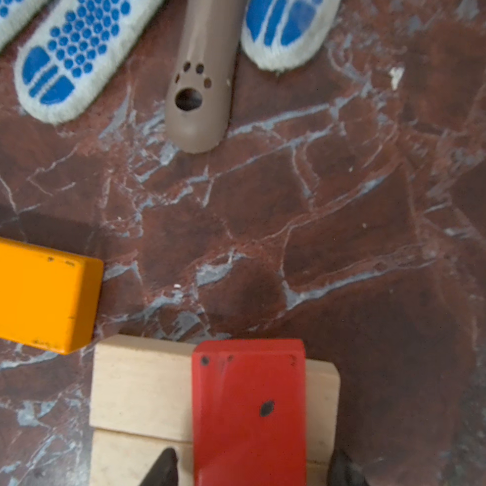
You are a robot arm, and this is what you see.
What translation, sideways and vertical only, points the jaws at the orange rectangular block at pixel (18, 292)?
Left 0.072 metres, up 0.034 metres
Distance of the orange rectangular block at pixel (18, 292) from the lens?
0.107 metres
